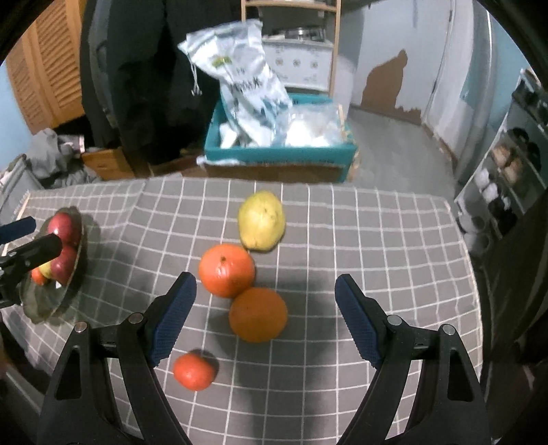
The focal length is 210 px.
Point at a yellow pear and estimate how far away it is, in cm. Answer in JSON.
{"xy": [262, 219], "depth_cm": 24.6}
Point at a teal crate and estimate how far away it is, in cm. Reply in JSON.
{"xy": [280, 154], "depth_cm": 44.0}
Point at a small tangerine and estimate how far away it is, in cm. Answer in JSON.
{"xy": [193, 371], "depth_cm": 16.3}
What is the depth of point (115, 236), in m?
0.277
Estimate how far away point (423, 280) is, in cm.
24.1
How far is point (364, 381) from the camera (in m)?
0.179
